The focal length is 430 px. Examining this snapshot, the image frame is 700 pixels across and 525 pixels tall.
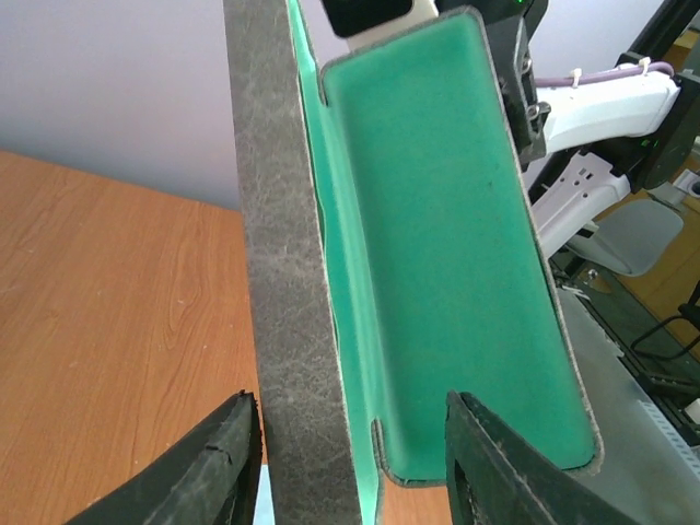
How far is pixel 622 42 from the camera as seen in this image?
0.700 m

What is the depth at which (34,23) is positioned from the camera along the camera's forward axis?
1.883 ft

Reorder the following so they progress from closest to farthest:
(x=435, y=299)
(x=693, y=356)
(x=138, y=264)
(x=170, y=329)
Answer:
(x=435, y=299), (x=170, y=329), (x=138, y=264), (x=693, y=356)

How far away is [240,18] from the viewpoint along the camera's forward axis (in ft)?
0.363

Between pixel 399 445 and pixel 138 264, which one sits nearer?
pixel 399 445

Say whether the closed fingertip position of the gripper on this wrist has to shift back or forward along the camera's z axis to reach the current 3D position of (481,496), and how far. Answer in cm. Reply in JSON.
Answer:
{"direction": "back", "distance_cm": 2.0}

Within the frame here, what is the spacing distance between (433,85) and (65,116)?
0.690 meters

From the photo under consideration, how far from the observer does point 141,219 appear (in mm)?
621

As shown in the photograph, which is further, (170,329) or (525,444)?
(170,329)

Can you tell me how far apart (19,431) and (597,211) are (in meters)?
0.603

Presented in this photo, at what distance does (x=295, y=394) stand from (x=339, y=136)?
0.108 metres

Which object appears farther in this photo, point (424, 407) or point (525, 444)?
point (424, 407)

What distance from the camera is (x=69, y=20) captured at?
1.892ft

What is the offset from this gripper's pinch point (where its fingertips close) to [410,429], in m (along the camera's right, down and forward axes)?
(0.019, 0.018, 0.040)

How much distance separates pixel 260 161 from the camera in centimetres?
10.1

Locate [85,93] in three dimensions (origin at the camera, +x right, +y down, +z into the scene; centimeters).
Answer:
(-38.9, -25.4, 63.2)

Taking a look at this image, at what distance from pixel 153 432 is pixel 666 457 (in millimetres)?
747

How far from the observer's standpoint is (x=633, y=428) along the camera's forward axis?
690 millimetres

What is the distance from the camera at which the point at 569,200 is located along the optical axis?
1.602 feet

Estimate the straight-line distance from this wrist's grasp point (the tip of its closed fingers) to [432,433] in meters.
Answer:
0.049

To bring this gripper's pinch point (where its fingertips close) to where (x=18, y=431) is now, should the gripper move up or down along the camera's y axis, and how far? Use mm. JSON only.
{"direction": "down", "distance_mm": 103}

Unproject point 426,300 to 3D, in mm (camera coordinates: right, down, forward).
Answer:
(27, 12, 144)

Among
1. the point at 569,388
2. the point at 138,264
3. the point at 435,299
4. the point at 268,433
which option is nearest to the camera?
the point at 268,433

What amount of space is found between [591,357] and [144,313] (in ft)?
2.586

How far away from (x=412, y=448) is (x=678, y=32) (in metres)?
0.869

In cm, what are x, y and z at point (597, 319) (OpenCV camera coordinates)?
(57.2, 12.8, 96.7)

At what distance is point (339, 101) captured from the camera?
167 mm
